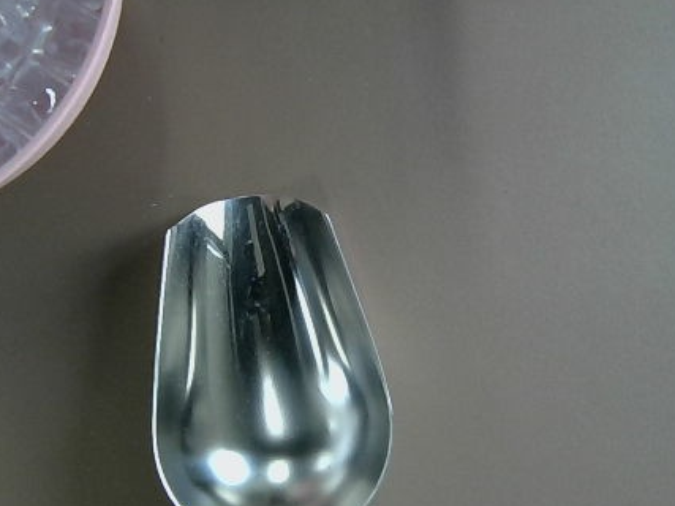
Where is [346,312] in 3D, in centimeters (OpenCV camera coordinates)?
(0.4, 2.5, 31.3)

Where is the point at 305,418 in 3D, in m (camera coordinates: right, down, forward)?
(-0.014, 0.071, 0.314)

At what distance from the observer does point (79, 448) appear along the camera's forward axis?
1.083ft

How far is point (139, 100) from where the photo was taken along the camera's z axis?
0.33 meters

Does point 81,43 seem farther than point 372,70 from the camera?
No

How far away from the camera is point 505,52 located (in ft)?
1.13

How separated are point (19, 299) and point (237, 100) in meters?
0.13

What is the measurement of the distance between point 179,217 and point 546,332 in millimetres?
180

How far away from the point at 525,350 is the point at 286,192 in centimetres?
13.6

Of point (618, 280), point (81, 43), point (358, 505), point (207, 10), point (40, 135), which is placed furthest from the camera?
point (618, 280)

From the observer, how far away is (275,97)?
1.094 feet

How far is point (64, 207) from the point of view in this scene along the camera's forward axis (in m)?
0.33

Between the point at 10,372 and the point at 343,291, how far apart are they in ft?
0.51

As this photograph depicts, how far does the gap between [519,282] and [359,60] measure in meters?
0.13

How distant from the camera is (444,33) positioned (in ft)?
1.12

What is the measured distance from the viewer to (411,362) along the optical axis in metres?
0.34

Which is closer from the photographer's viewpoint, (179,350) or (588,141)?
(179,350)

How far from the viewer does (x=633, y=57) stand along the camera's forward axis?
1.145ft

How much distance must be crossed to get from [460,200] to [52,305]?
7.60 inches

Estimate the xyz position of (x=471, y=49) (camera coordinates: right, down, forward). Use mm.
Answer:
(62, -94, 342)

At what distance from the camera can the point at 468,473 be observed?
0.35m

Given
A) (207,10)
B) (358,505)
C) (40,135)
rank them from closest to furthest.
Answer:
(40,135)
(358,505)
(207,10)
